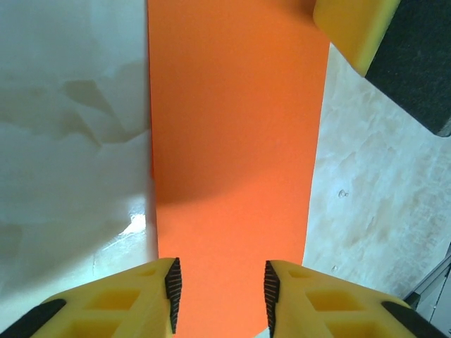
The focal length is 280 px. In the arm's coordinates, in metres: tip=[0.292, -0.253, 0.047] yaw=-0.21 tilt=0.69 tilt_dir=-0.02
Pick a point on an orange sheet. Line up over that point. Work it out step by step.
Orange sheet: pixel (238, 65)
Spot straight below the gripper: (175, 231)
Error right in the picture ≈ 0.032 m
Error up in the picture ≈ 0.066 m
Picture right, in the arm's axes = (cos(yaw), sin(yaw)) = (cos(-0.21), sin(-0.21)) = (0.978, -0.208)
Picture up, in the arm's axes = (-sin(yaw), cos(yaw)) = (0.208, 0.978)
Move = error right * picture right + error up * picture up = 0.032 * (0.978, -0.208) + 0.066 * (0.208, 0.978) = (0.045, 0.058) m
Goal = tip + move = (0.292, -0.253) + (0.045, 0.058) = (0.337, -0.195) m
Distance to move = sqrt(0.045^2 + 0.058^2) = 0.073 m
Lined up to begin with (within 0.02 m)? 0.073 >= 0.02, so no
